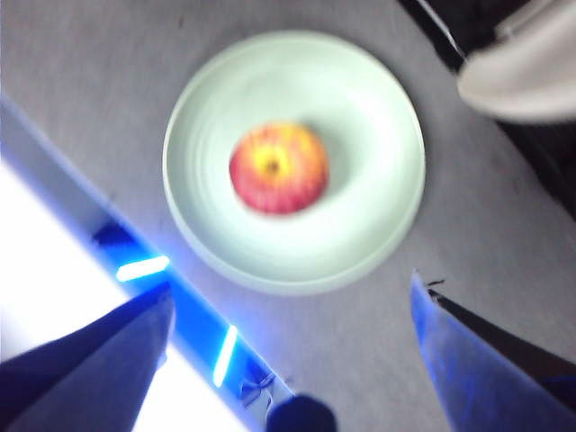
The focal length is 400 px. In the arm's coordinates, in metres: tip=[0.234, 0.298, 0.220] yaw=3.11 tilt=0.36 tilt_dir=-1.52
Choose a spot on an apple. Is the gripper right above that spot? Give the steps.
Apple: at (279, 162)
Where the gripper would land: (301, 244)
Gap right in the image ~ -0.015 m
Gap up in the image ~ 0.060 m
Image right, in the arm's axes = (cos(yaw), sin(yaw)) = (cos(3.11), sin(3.11)) = (-1.000, 0.032)
Image up, in the arm's axes = (-sin(yaw), cos(yaw)) = (-0.032, -1.000)
Move = gap right * image right + gap up * image up = -0.015 * (-1.000, 0.032) + 0.060 * (-0.032, -1.000) = (0.013, -0.060) m
Target = tip + move = (0.234, 0.298) + (0.013, -0.060) = (0.247, 0.238) m
Distance to move = sqrt(0.013**2 + (-0.060)**2) = 0.061 m
Lined up (within 0.02 m)? 0.061 >= 0.02, so no
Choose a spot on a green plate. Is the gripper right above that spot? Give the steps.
Green plate: at (315, 80)
Where the gripper would land: (301, 244)
Gap right in the image ~ 0.010 m
Gap up in the image ~ 0.130 m
Image right, in the arm's axes = (cos(yaw), sin(yaw)) = (cos(3.11), sin(3.11)) = (-1.000, 0.032)
Image up, in the arm's axes = (-sin(yaw), cos(yaw)) = (-0.032, -1.000)
Move = gap right * image right + gap up * image up = 0.010 * (-1.000, 0.032) + 0.130 * (-0.032, -1.000) = (-0.014, -0.130) m
Target = tip + move = (0.234, 0.298) + (-0.014, -0.130) = (0.220, 0.168) m
Distance to move = sqrt((-0.014)**2 + (-0.130)**2) = 0.131 m
Lined up (within 0.02 m)? 0.131 >= 0.02, so no
